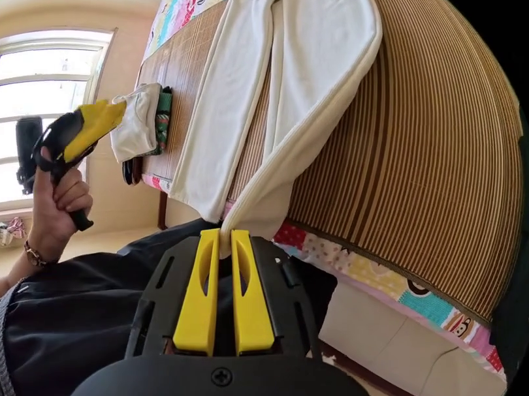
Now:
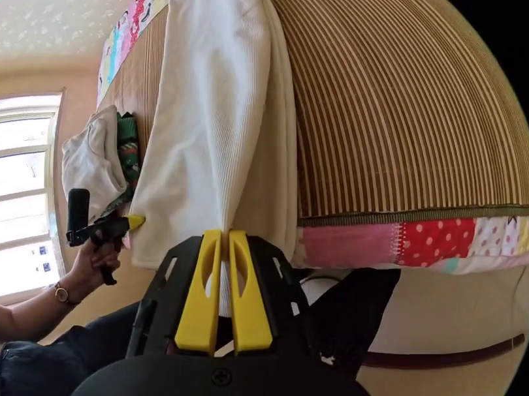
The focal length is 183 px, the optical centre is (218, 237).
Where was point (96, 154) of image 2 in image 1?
[140, 120]
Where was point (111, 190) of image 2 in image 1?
[146, 147]
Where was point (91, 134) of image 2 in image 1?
[139, 103]
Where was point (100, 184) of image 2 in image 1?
[139, 141]
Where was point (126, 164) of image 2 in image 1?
[158, 129]
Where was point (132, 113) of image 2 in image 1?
[171, 88]
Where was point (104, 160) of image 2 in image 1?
[145, 127]
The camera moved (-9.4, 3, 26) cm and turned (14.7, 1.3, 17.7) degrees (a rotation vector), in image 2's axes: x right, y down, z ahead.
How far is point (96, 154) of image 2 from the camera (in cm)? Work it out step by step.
In image 1: (140, 120)
Lens distortion: too large to triangulate
Depth ≈ 34.7 cm
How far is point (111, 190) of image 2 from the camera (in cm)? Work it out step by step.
In image 1: (146, 147)
Lens distortion: too large to triangulate
Depth ≈ 36.2 cm
